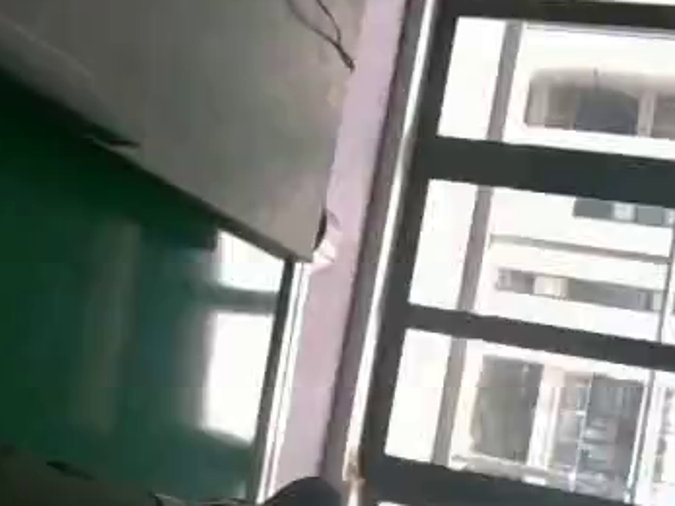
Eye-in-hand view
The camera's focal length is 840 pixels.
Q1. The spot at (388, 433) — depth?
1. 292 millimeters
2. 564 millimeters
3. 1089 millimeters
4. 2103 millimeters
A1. 4

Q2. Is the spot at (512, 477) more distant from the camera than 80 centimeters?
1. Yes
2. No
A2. 1

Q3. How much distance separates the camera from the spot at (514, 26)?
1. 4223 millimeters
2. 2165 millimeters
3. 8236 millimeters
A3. 2

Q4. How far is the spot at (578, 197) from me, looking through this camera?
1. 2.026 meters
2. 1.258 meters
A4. 1

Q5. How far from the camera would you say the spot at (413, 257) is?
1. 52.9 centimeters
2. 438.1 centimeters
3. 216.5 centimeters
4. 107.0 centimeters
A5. 3

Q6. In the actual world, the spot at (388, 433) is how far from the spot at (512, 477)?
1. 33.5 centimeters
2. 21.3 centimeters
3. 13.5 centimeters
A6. 1

